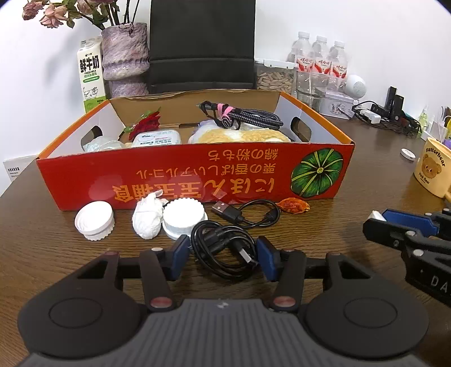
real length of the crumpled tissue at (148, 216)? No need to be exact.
4 cm
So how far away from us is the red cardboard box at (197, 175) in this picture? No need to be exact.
18 cm
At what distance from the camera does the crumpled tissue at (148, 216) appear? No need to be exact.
17 cm
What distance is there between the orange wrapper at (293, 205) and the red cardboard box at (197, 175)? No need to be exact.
10 cm
